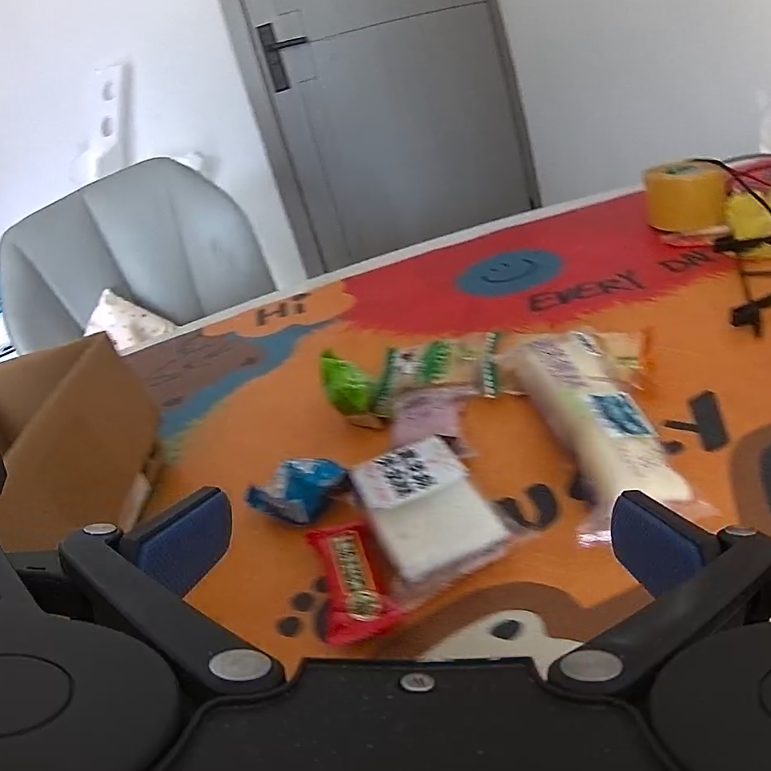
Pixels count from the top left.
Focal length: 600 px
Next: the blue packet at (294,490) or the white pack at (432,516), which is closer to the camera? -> white pack
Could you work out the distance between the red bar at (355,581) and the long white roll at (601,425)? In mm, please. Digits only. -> 130
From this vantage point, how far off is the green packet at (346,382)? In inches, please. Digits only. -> 14.5
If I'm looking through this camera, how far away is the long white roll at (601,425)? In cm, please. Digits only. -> 26.1
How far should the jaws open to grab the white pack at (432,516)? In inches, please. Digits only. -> 2.0
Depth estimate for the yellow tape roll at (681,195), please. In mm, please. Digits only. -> 492
